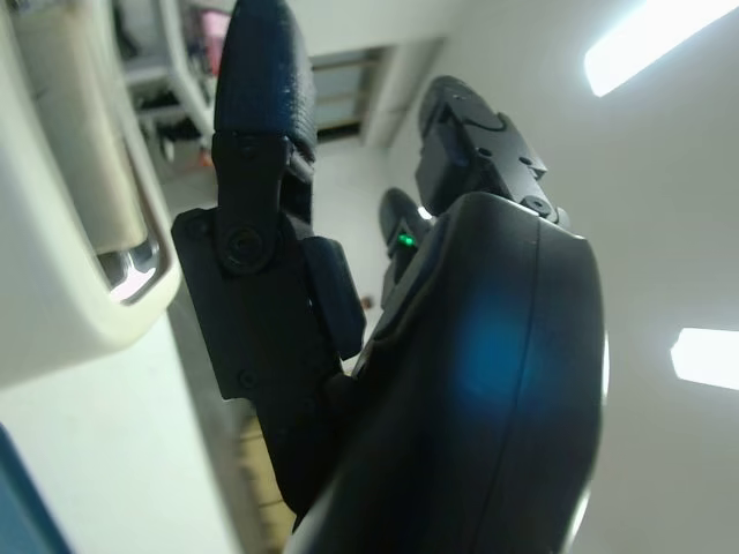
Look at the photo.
sensor-to-point (678, 267) distance ... 2.05 metres
foreground pick, point (142, 516) vs point (83, 525) ... point (83, 525)
point (663, 349) camera depth ... 2.21 metres
point (148, 383) depth (from camera) ... 0.46 metres
distance from camera to point (688, 259) ... 1.99 metres
